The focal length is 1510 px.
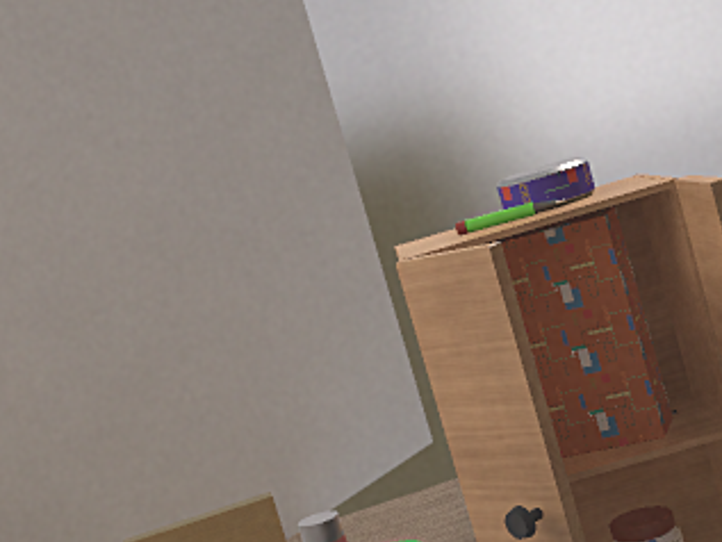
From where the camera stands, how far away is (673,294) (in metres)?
1.421

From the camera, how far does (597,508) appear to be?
4.841ft

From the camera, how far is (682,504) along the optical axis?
1.477 meters

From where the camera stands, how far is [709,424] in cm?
134.5

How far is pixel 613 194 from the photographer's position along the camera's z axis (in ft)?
4.315

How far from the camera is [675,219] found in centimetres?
131.6

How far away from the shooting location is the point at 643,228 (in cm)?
145.3

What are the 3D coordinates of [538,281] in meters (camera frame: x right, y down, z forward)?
(0.159, 0.010, 1.354)

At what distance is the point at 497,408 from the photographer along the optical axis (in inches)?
48.70

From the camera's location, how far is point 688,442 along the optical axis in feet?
4.303
